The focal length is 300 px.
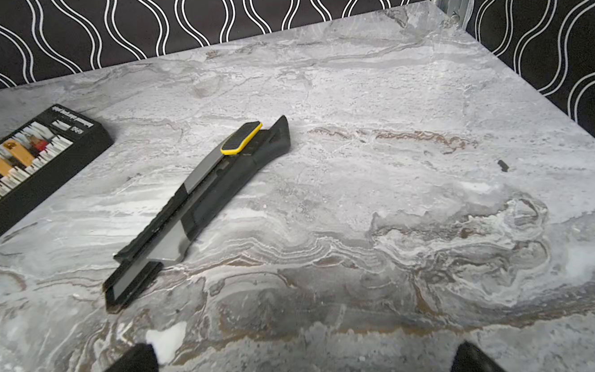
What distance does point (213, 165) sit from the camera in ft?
0.677

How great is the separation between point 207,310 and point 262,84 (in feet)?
0.673

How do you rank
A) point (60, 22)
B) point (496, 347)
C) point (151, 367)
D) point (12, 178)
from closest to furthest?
1. point (151, 367)
2. point (496, 347)
3. point (12, 178)
4. point (60, 22)

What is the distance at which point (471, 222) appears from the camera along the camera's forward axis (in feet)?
0.571

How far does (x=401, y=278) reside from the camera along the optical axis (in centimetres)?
15.9

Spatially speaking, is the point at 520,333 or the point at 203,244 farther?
the point at 203,244

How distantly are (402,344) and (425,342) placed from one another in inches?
0.42

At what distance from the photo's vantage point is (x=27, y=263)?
19.8 centimetres

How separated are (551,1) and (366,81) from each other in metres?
0.153

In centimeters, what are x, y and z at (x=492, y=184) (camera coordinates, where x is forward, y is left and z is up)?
(18.9, -12.7, 0.1)

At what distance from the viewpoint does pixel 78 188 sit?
0.775 ft

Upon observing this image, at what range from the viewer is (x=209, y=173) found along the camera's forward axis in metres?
0.205

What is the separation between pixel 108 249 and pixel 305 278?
13.0cm

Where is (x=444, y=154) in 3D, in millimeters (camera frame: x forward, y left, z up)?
(210, -105, 21)

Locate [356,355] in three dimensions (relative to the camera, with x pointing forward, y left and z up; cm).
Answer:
(13.9, -2.8, -7.5)

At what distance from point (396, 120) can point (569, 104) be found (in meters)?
0.141

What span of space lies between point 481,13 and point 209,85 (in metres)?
0.287

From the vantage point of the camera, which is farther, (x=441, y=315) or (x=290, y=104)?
(x=290, y=104)

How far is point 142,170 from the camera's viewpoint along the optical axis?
9.44 inches

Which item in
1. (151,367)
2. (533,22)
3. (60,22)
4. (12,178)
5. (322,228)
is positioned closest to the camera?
(151,367)

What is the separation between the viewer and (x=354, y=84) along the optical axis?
0.914 ft

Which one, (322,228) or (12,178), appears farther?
(12,178)

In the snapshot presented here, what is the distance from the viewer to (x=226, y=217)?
0.201 metres
